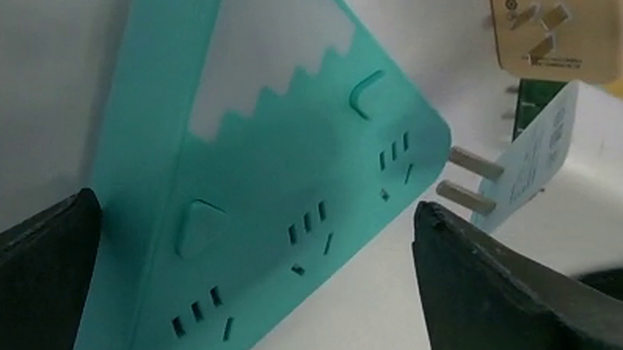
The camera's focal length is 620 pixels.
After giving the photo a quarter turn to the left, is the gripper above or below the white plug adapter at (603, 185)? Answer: below
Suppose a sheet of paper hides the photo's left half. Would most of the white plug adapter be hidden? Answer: no
